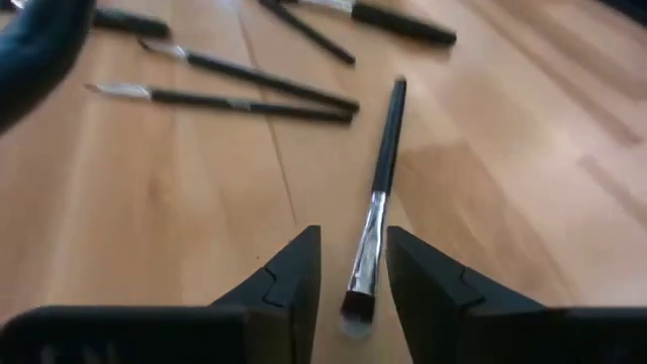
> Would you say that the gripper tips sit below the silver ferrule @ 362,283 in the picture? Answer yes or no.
no
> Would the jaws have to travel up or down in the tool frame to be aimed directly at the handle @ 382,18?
up
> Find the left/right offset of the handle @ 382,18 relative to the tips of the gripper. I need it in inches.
1.1 in right
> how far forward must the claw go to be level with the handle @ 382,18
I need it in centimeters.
around 14.3 cm
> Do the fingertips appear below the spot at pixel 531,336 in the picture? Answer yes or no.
no
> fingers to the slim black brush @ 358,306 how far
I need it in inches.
around 0.8 in
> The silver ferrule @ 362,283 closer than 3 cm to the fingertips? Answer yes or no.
yes
